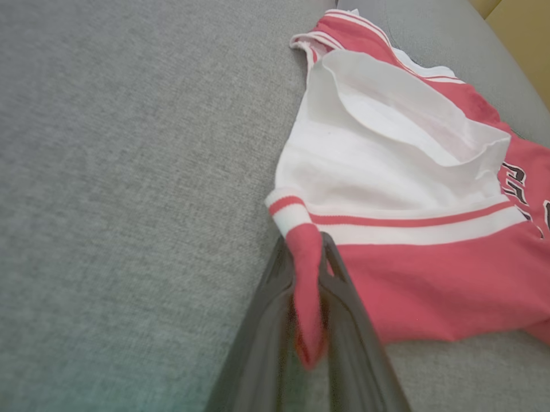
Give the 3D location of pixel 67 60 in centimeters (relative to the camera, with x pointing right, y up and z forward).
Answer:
(-7.7, 5.5, 11.1)

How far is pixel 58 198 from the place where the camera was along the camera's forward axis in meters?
0.086

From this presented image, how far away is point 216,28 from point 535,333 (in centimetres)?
23.3

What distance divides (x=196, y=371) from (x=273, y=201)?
0.184ft

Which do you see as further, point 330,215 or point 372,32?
point 372,32

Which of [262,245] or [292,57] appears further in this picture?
[292,57]

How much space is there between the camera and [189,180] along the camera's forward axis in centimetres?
10.2

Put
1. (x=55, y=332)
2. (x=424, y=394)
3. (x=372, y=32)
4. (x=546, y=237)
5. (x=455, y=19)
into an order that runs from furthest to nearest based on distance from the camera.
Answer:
(x=455, y=19)
(x=372, y=32)
(x=546, y=237)
(x=424, y=394)
(x=55, y=332)

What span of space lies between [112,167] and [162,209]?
21 mm

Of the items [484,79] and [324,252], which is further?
[484,79]

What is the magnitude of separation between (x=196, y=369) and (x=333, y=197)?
0.257ft

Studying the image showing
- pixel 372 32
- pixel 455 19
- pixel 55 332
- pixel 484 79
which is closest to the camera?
pixel 55 332

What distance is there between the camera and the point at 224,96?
0.426ft

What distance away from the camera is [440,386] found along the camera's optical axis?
0.313 ft

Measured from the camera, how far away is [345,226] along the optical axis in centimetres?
10.9

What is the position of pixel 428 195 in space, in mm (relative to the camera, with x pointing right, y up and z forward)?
(75, 5, 131)

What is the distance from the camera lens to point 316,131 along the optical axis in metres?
0.135

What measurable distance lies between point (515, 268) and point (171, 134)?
17.0cm

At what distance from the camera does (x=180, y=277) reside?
0.086 metres

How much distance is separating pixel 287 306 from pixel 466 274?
8.8 centimetres

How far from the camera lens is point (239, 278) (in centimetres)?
9.1

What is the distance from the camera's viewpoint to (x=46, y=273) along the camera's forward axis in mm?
76

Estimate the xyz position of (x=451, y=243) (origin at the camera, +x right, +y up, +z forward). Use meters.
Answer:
(0.081, -0.017, 0.120)
